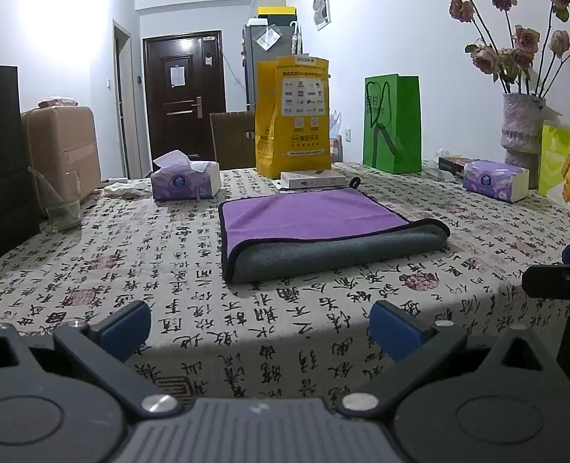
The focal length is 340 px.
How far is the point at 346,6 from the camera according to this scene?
1889 millimetres

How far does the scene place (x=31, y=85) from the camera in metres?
2.281

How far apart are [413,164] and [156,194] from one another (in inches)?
26.21

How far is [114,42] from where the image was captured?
3.078 m

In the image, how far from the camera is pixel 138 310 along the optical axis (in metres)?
0.125

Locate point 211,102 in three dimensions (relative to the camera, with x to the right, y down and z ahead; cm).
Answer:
(-106.0, -187.8, 468.5)

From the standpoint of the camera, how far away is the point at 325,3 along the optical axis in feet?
7.204

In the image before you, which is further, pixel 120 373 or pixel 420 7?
pixel 420 7

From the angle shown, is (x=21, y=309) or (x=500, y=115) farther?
(x=500, y=115)

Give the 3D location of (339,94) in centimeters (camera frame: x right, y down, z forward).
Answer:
(40.8, -99.3, 234.7)

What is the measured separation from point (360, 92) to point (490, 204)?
1592mm

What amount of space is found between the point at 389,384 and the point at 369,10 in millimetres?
2047

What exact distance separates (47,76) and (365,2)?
2.712m

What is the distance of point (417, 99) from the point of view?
837 millimetres

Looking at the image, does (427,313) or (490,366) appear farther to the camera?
(427,313)

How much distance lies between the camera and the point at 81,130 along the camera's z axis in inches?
27.45

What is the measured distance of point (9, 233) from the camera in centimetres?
44.6

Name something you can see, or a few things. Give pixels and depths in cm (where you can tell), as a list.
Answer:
- towel [322, 229]
- yellow bag [293, 117]: 80.2 cm
- green bag [392, 123]: 85.5 cm
- glass [60, 202]
